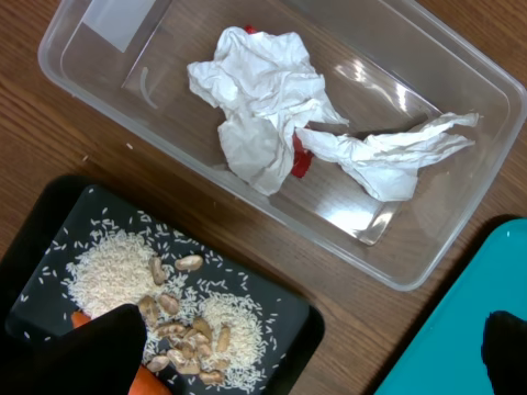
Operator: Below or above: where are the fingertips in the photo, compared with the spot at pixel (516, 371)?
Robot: above
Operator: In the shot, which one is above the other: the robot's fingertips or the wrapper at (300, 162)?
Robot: the wrapper at (300, 162)
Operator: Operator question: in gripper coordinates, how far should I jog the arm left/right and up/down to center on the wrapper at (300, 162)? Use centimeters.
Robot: left by 1.4 cm, down by 3.9 cm
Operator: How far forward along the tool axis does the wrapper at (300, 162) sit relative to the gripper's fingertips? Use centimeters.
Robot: 23.0 cm
